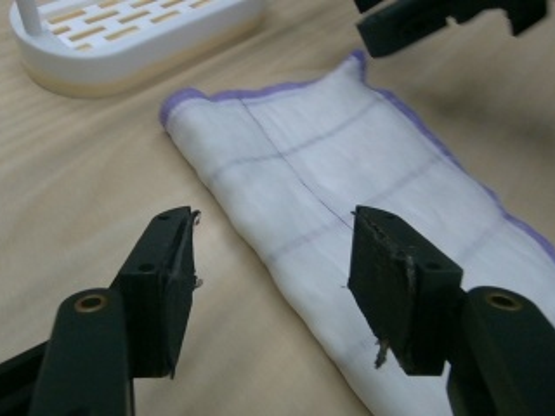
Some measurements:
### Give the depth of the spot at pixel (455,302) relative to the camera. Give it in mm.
73 mm

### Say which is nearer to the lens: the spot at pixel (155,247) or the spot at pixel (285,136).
the spot at pixel (155,247)

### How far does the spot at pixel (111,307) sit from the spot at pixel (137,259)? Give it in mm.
12 mm

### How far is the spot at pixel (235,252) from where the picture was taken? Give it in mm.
157 mm

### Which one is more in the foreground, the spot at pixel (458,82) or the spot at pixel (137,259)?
the spot at pixel (137,259)

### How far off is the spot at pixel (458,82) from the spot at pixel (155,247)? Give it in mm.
271 mm

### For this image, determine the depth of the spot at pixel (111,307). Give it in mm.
64 mm

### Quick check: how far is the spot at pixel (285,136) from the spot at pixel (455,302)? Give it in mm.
144 mm

